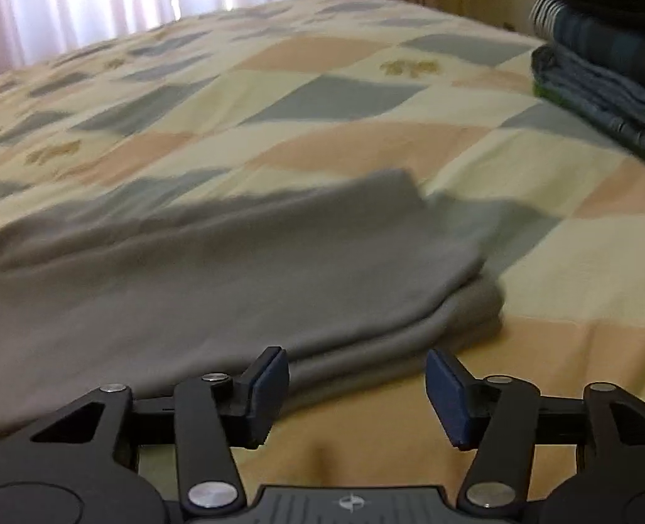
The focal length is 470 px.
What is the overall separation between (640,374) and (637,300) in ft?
0.167

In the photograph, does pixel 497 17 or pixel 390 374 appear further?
pixel 497 17

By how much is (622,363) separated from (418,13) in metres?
1.009

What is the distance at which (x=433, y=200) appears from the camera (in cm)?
34.4

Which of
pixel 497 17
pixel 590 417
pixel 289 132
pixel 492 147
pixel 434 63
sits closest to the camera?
pixel 590 417

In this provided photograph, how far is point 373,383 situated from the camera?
211mm

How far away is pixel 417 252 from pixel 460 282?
35mm

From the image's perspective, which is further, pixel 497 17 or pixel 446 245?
pixel 497 17

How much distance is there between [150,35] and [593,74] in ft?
3.675

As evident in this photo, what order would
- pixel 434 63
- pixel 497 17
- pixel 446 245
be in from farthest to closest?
1. pixel 497 17
2. pixel 434 63
3. pixel 446 245

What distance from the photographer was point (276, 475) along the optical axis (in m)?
0.185

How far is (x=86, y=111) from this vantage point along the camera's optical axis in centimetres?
67.4

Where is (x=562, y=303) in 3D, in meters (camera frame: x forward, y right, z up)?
(0.241, 0.135, -0.024)

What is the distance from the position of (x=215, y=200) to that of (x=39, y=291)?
13.7 centimetres

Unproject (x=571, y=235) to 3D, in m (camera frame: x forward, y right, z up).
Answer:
(0.295, 0.173, 0.018)

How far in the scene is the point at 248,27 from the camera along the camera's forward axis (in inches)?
40.74

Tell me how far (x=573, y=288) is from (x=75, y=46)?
82.12 inches

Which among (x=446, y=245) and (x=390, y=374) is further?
(x=446, y=245)

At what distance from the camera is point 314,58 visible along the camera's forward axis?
23.84 inches

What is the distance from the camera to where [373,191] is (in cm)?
28.9

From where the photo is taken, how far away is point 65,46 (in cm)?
165.0

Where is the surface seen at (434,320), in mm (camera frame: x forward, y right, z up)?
(218, 53, -28)

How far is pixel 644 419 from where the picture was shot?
0.070 metres
